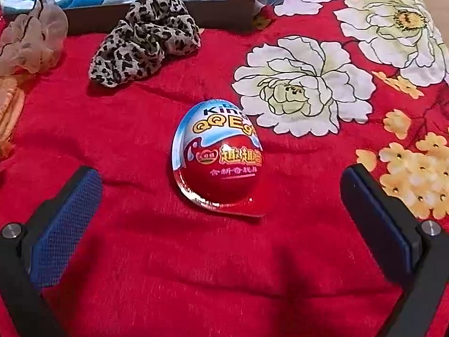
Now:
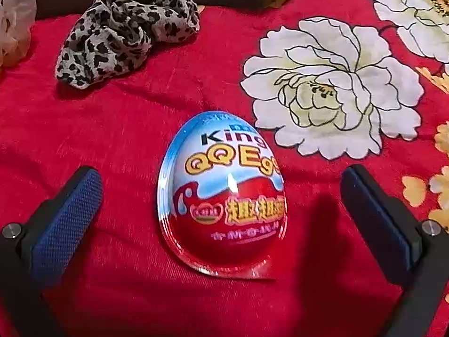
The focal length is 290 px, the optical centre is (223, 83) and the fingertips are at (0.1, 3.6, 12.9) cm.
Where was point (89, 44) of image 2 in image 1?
[118, 54]
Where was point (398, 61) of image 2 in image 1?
[356, 66]
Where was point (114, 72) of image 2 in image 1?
[136, 76]
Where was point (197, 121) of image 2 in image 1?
[199, 105]
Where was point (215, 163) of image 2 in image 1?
[212, 125]
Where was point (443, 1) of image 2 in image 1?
[404, 18]
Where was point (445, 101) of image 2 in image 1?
[395, 95]
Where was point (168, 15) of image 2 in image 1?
[177, 34]
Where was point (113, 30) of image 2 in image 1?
[136, 44]
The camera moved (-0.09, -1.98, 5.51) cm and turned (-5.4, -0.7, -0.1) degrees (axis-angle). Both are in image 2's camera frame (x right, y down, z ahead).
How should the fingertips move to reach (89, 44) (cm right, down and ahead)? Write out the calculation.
Match in image 1: (118, 54)
Lens distortion: too large to triangulate
Depth by eye ≈ 15.0 cm
Right of the camera ≈ -7.5 cm
Down from the camera ≈ -2.2 cm
Offset = (right, down, depth) − fingertips = (-7.5, -2.2, 15.0) − (0.1, 3.6, 12.9) = (-7.6, -5.8, 2.1) cm
Between the fingers? no
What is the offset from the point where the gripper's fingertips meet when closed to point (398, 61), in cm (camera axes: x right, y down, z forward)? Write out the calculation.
Match in image 1: (356, 66)
Lens distortion: too large to triangulate
Depth by eye ≈ 16.4 cm
Right of the camera ≈ 11.4 cm
Down from the camera ≈ -1.5 cm
Offset = (right, down, depth) − fingertips = (11.4, -1.5, 16.4) − (0.1, 3.6, 12.9) = (11.3, -5.1, 3.5) cm
Between the fingers? no
